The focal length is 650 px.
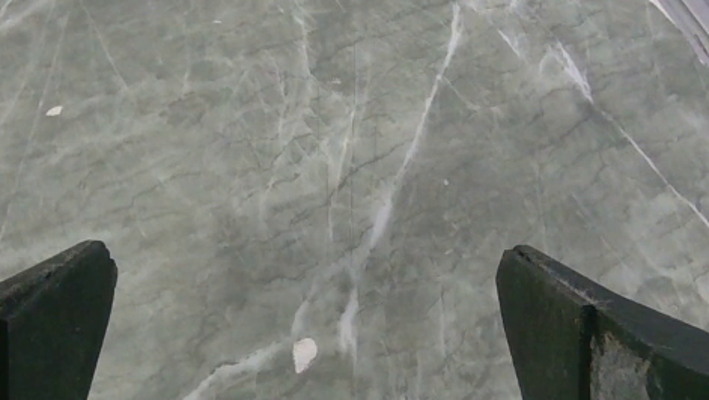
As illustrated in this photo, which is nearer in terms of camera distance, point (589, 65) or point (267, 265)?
point (267, 265)

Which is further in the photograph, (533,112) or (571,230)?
(533,112)

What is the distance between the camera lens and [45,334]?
11.5cm

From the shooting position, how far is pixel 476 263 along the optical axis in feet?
0.74

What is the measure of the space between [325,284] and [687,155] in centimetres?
15.0

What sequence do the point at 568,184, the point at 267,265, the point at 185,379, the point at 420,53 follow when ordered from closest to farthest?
the point at 185,379
the point at 267,265
the point at 568,184
the point at 420,53

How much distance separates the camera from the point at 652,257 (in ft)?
0.76

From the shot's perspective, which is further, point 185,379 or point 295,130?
point 295,130

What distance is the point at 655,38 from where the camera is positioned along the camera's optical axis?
0.29 m

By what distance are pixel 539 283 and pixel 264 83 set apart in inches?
6.53

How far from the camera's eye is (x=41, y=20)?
265 mm

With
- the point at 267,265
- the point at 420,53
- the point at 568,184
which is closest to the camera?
the point at 267,265

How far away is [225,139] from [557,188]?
125 mm

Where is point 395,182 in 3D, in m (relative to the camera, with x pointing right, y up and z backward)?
(0.015, 0.006, -0.239)

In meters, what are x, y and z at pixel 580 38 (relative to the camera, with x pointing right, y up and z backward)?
(0.097, 0.070, -0.283)

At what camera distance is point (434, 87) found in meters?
0.26

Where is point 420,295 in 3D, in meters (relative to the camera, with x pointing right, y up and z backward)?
(0.022, -0.031, -0.218)

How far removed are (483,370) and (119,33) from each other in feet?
0.63

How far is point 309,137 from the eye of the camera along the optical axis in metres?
0.25

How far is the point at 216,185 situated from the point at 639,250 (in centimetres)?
15.1

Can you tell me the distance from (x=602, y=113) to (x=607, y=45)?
0.04 meters

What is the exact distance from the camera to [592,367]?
9.8 cm

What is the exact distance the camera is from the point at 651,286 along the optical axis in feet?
0.74
